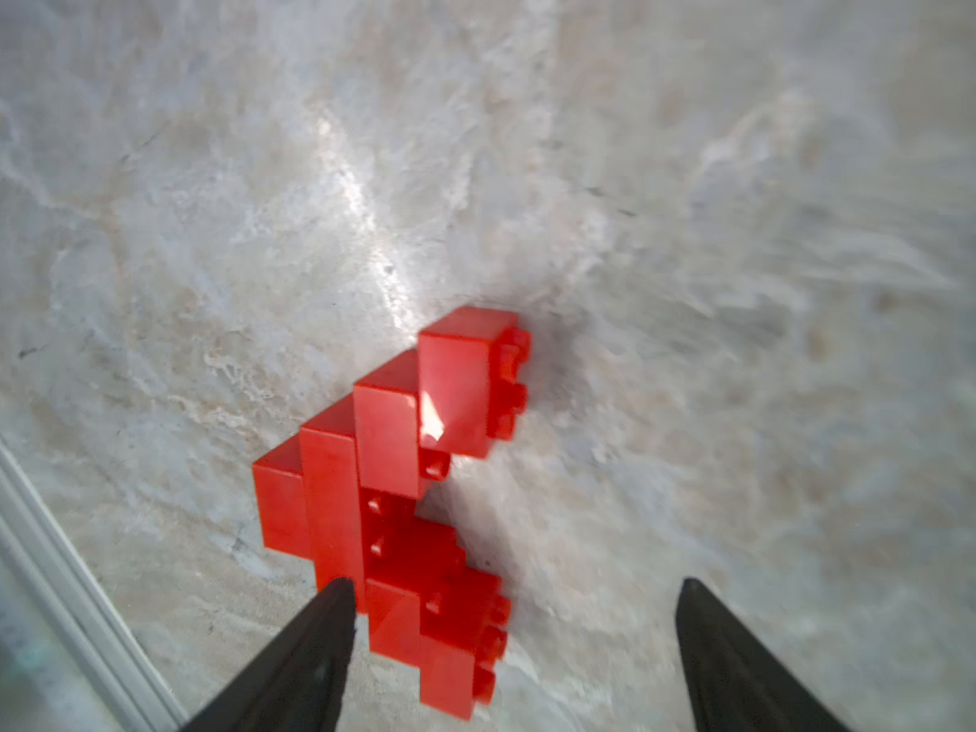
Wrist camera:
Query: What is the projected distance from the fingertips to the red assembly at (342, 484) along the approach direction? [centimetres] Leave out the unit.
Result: 3.1
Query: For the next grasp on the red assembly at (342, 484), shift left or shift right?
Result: left
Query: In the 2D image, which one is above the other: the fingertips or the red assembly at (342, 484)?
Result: the red assembly at (342, 484)
